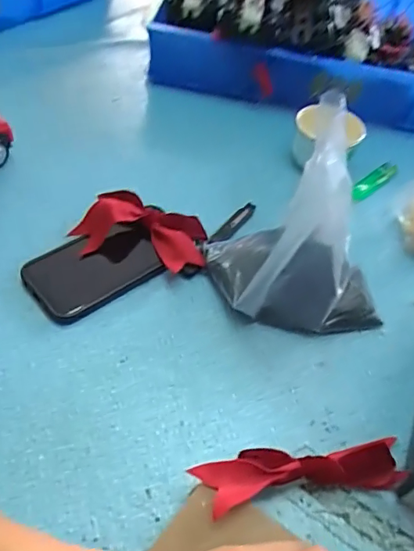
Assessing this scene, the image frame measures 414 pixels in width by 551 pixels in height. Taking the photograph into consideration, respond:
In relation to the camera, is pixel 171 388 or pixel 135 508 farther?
pixel 171 388

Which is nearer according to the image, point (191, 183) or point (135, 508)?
point (135, 508)

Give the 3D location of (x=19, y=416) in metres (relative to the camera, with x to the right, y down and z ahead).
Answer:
(-0.145, 0.109, 0.374)

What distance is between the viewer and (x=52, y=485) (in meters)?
0.346

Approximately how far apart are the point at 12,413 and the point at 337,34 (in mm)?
609

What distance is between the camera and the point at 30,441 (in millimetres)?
361

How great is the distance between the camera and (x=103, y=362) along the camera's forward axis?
40.8 centimetres

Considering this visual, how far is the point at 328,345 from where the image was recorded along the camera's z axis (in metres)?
0.449

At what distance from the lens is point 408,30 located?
0.709m

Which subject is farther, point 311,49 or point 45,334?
point 311,49

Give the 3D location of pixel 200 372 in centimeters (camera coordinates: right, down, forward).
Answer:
(-0.5, 8.3, 42.0)

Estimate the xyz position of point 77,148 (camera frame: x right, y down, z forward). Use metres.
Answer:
(-0.163, -0.161, 0.624)

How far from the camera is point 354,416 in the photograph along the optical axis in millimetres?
407

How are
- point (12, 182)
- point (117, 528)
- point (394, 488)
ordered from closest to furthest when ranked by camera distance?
point (117, 528) < point (394, 488) < point (12, 182)

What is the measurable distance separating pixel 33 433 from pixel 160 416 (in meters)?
0.097

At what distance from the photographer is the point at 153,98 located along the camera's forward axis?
661mm

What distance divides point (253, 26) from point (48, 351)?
47.9cm

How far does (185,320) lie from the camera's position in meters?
0.447

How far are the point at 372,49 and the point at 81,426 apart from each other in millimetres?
610

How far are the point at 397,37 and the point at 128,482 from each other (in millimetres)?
705

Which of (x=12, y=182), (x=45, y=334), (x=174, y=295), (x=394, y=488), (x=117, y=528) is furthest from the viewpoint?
(x=12, y=182)

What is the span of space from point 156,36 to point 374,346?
484 millimetres

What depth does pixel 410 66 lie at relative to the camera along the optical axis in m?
0.667
